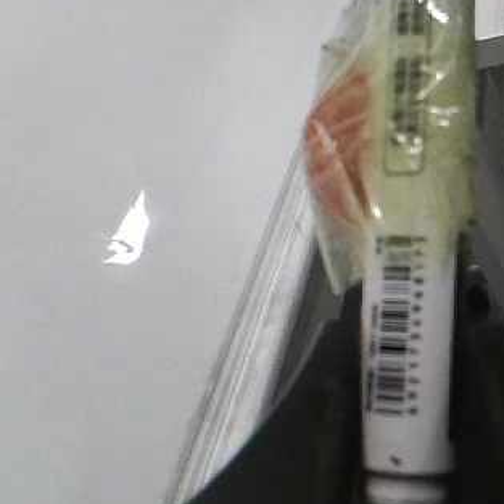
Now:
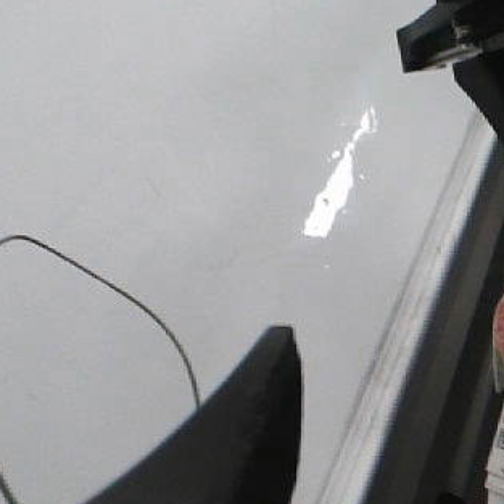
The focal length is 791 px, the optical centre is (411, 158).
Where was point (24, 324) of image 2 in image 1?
out of view
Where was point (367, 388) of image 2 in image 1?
[199, 437]
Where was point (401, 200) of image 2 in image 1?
[242, 163]
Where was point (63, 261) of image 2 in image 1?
out of view
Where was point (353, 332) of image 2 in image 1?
[174, 351]
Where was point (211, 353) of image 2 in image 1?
out of view
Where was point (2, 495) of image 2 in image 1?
out of view
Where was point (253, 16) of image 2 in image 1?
out of view
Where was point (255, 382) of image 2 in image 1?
on the gripper
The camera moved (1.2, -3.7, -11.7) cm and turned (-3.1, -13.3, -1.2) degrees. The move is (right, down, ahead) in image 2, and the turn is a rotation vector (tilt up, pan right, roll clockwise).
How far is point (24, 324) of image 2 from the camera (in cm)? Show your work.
In image 1: out of view, so can't triangulate
Depth ~ 31.5 cm
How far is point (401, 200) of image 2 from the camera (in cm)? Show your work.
In image 1: (242, 163)
Lens distortion: small
Corrected for the turn = (242, 163) rotated by (3.1, 13.3, 1.2) degrees = (428, 119)
Shift in y = 119 - 200 = -81 px
Pixels from centre = 119 - 158 = -39 px
Depth = (focal length * move down - pixels from centre * move ahead) / shift = (791 * (-3.7) - (-39) * (-11.7)) / (-81) = (-2926.7 - 456.3) / (-81) = -3383 / (-81) = 41.8 cm
